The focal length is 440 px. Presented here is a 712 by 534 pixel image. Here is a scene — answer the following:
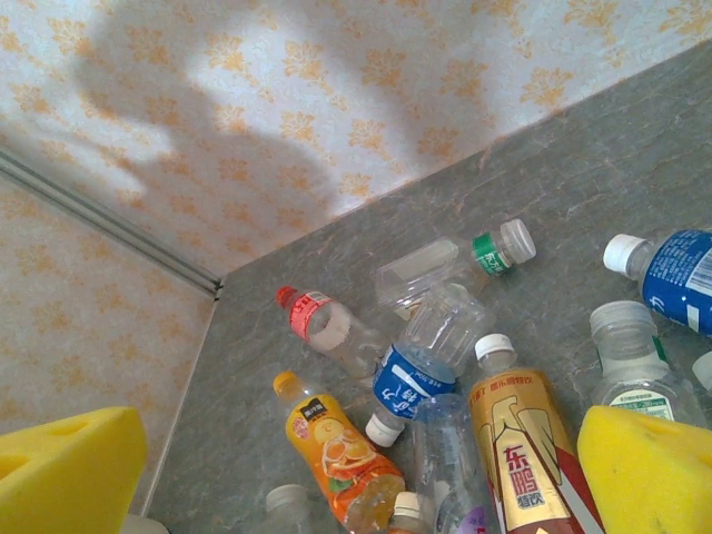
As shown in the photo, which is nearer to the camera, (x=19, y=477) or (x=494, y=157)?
(x=19, y=477)

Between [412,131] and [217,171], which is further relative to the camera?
[217,171]

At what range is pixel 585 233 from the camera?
1.336ft

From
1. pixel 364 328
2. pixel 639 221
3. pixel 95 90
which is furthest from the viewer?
pixel 95 90

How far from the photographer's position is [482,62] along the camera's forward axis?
48.4cm

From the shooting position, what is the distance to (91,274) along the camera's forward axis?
74.8 centimetres

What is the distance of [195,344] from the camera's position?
866mm

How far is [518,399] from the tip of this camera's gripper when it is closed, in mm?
243

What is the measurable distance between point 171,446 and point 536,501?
1.928 feet

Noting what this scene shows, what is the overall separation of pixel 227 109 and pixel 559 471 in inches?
21.54

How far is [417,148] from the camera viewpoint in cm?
58.9

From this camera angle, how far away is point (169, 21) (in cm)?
49.2

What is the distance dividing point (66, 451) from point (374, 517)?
1.146ft

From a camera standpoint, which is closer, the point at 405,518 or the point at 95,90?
the point at 405,518

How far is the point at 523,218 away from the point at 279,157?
354 millimetres

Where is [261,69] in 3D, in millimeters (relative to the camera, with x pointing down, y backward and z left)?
(-235, -525, 120)

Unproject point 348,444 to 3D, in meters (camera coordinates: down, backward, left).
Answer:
(0.162, -0.388, 0.011)

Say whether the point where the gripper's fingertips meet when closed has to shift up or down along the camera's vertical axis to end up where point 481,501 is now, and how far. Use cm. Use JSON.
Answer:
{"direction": "down", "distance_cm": 13.4}

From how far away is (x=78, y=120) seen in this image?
24.58 inches

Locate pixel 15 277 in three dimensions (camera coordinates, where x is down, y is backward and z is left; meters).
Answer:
(0.022, -0.659, 0.529)

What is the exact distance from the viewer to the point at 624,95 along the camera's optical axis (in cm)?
46.4

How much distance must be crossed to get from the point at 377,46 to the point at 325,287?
1.051 feet

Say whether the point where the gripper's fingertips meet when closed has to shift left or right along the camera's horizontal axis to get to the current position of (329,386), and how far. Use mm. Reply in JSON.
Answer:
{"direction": "left", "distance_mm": 37}

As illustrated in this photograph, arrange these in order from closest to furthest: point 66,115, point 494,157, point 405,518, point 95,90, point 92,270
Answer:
1. point 405,518
2. point 494,157
3. point 95,90
4. point 66,115
5. point 92,270

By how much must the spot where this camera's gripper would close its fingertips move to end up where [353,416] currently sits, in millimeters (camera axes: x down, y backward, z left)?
(130, -375, 8)

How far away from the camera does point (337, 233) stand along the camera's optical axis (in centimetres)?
68.5

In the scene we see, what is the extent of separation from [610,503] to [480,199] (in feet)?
1.52
